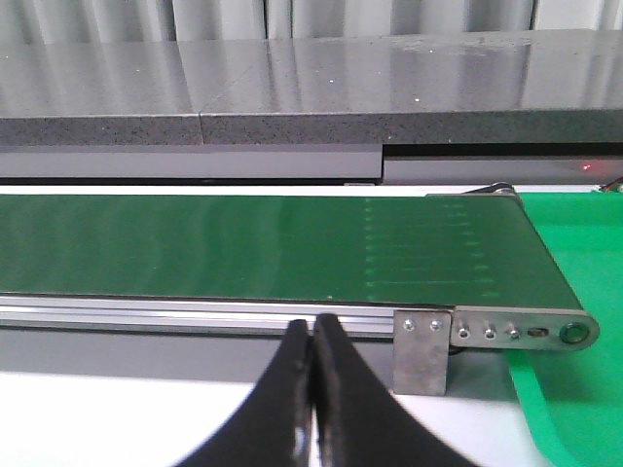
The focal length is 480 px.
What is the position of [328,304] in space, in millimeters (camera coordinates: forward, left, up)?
(296, -12, -51)

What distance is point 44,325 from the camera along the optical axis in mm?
329

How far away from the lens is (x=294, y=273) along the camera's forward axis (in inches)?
12.77

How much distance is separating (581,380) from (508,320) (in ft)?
0.288

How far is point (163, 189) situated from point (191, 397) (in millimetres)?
363

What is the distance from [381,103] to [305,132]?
0.102 m

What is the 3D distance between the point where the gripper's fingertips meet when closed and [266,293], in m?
0.193

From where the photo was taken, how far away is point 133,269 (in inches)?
13.26

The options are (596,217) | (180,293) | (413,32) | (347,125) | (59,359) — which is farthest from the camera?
(413,32)

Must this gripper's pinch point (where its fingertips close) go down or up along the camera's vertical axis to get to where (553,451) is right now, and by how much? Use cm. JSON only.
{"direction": "down", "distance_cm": 8.5}

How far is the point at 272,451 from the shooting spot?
0.208 feet

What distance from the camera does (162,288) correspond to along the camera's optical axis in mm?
316

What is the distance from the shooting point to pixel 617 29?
1046 mm

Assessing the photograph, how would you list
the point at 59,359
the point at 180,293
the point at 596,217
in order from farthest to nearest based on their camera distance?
the point at 596,217 > the point at 59,359 > the point at 180,293

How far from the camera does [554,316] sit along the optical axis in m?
0.276

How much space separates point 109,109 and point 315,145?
0.880 ft

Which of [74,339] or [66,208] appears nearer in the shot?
[74,339]

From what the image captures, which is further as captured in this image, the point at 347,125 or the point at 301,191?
the point at 301,191

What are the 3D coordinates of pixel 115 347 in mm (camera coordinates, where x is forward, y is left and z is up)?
(371, 148, -97)

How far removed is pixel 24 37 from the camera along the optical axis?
4.084ft

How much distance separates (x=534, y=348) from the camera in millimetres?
285

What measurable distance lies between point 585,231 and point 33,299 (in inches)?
19.15

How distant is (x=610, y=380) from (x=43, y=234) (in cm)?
42.7

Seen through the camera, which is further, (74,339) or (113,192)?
(113,192)

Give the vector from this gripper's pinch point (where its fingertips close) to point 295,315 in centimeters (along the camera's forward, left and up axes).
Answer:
(18.4, 1.1, -2.7)

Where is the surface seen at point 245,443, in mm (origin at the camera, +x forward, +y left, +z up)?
(66, 9, -30)

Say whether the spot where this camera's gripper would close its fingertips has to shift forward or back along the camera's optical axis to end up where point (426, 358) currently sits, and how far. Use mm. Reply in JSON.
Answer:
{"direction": "forward", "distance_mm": 186}
